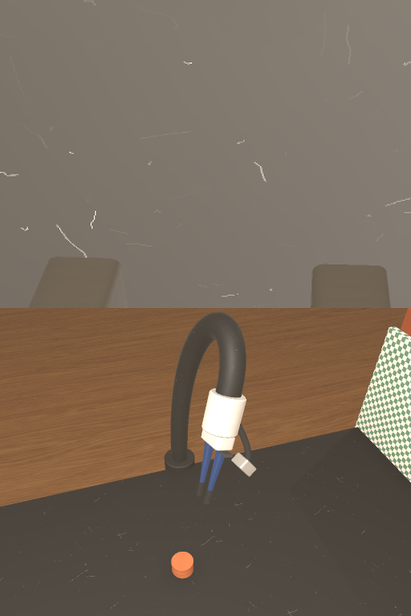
In camera coordinates, point (14, 18) has a depth of 30.4 centimetres.
The depth at point (185, 126) is 36.4 centimetres.
In camera coordinates, point (258, 154) has a depth of 38.6 centimetres.
Between point (316, 19) and point (34, 174), the one more in the foreground is point (316, 19).
As far as I can tell, point (139, 47) is 32.2 centimetres from the camera.
From the viewpoint of this photo, point (94, 192) is 39.8 centimetres away.
From point (139, 47) to point (258, 154) it is 9.5 centimetres.
